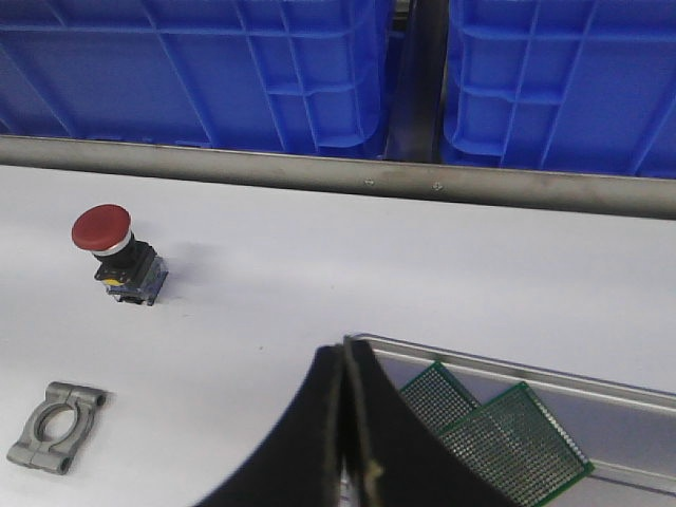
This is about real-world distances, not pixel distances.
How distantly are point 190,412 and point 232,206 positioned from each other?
17.9cm

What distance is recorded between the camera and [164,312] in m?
0.387

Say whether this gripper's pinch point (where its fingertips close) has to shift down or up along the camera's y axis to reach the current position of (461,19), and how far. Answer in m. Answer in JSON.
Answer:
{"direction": "up", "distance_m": 0.162}

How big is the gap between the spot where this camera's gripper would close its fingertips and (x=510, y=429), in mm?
231

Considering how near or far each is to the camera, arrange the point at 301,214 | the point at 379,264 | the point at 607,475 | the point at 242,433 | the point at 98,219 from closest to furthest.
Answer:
the point at 607,475 < the point at 242,433 < the point at 98,219 < the point at 379,264 < the point at 301,214

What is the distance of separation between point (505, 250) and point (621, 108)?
121mm

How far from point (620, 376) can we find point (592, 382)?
23 millimetres

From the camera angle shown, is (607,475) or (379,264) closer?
(607,475)

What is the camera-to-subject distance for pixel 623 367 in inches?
12.89

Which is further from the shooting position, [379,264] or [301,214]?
[301,214]

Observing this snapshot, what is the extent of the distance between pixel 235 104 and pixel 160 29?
2.97 inches

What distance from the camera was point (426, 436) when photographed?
0.077 meters

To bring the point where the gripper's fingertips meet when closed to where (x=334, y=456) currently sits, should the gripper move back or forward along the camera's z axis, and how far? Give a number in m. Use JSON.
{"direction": "back", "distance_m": 0.043}

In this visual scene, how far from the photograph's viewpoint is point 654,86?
31.7 cm

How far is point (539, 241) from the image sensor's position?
393 millimetres

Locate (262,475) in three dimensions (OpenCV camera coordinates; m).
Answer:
(-0.009, 0.030, 0.068)

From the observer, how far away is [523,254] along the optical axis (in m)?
0.387

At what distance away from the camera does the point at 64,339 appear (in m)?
0.380

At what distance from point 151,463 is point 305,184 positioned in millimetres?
245

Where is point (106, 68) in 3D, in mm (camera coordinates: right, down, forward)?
(-171, -130, 394)

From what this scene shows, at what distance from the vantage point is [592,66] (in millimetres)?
313

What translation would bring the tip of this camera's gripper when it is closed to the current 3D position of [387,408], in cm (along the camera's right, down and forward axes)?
(0.5, -0.5, -3.2)

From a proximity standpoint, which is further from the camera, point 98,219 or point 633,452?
point 98,219

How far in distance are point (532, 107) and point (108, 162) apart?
0.367 meters

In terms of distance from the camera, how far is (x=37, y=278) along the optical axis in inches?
16.49

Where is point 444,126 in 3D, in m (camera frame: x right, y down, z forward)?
(0.086, -0.090, 0.408)

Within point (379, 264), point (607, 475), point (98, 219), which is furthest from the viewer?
point (379, 264)
